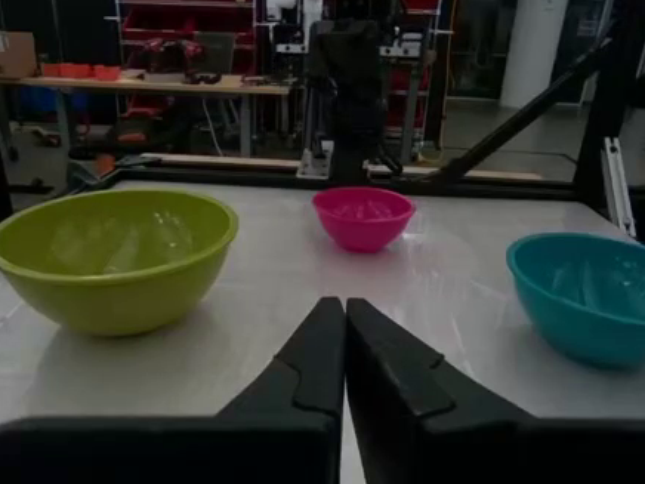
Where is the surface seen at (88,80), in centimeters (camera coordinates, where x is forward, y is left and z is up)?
(274.8, 137.4, 94.5)

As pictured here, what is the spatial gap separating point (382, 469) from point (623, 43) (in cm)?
78.4

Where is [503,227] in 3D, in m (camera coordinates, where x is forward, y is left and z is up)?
(0.642, -0.240, 0.020)

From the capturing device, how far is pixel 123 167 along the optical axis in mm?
777

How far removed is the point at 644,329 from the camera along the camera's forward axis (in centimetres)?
31.6

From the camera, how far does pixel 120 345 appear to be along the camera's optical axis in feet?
1.22

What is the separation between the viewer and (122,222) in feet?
1.48

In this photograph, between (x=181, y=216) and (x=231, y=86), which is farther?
(x=231, y=86)

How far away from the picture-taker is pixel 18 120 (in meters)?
3.66

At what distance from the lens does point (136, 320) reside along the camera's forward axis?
0.35 metres

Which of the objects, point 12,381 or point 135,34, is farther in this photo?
point 135,34

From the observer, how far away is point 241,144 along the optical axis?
125.04 inches

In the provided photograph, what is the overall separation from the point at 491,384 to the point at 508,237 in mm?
301

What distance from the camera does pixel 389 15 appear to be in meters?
0.56

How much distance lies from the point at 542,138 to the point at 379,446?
4.42 metres

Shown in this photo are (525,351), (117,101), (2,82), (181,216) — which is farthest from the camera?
(117,101)

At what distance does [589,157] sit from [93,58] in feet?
13.16

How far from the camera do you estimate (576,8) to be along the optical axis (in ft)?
14.82

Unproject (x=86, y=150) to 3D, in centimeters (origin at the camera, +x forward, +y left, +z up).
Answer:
(291.6, 146.4, 56.9)

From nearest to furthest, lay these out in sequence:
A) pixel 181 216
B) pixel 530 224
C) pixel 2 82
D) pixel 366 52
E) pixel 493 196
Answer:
pixel 181 216, pixel 366 52, pixel 530 224, pixel 493 196, pixel 2 82

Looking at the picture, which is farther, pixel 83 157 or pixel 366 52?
pixel 83 157

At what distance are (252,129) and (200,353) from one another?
114.63 inches

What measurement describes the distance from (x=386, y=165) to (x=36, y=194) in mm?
3024
